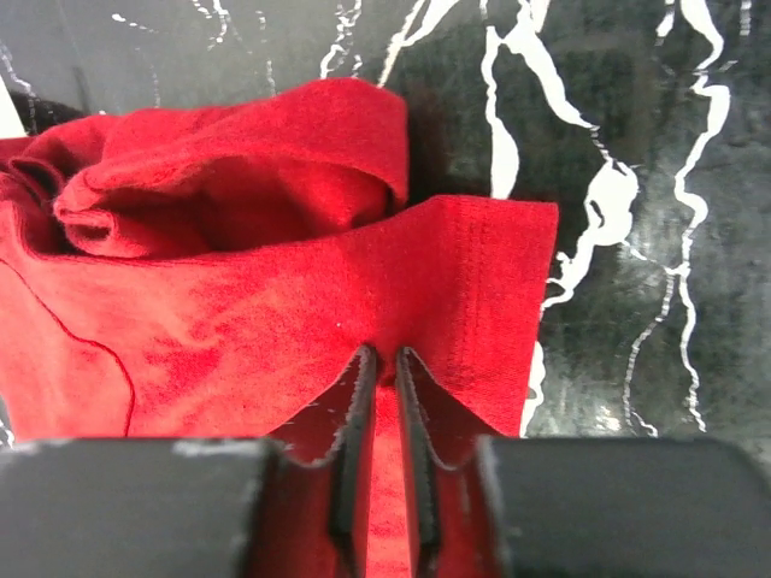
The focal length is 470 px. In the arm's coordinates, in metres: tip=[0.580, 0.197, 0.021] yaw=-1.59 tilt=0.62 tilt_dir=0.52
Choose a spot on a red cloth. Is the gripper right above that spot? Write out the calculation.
Red cloth: at (210, 264)
Going straight down, the gripper lands at: (384, 355)
Gap right in the image ≈ -0.037 m
Gap up in the image ≈ 0.034 m
Image right, in the arm's axes = (cos(yaw), sin(yaw)) = (cos(-1.59), sin(-1.59)) = (-0.019, -1.000)
Image up, in the arm's axes = (-sin(yaw), cos(yaw)) = (1.000, -0.019)
Move = gap right × image right + gap up × image up = -0.037 × (-0.019, -1.000) + 0.034 × (1.000, -0.019) = (0.035, 0.036) m
Target = tip + move = (0.580, 0.197) + (0.035, 0.036) = (0.615, 0.233) m
Distance to move = √(0.035² + 0.036²) = 0.050 m
Lined up (within 0.02 m)? 0.050 ≥ 0.02, so no
